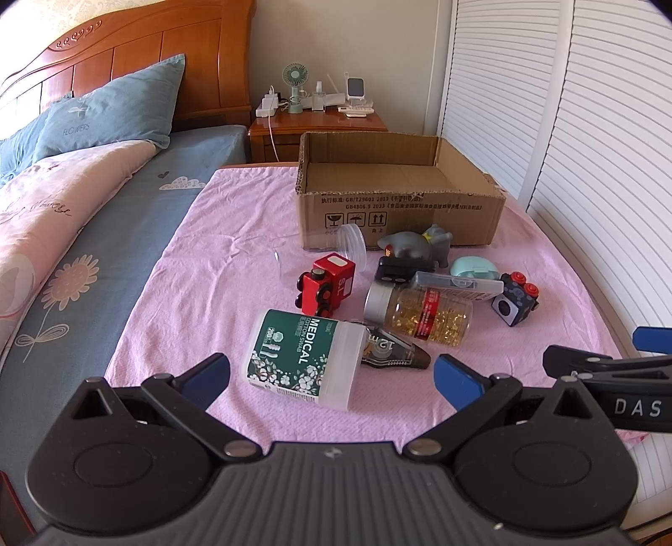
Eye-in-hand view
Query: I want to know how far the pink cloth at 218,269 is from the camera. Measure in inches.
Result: roughly 13.6 in
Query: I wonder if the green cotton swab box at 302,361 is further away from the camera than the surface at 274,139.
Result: nope
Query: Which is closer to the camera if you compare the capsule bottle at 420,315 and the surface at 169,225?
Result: the capsule bottle at 420,315
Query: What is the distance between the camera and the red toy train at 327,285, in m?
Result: roughly 0.263 m
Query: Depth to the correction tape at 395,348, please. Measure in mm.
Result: roughly 257 mm
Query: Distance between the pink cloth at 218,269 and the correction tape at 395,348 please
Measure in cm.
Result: roughly 21.6 cm
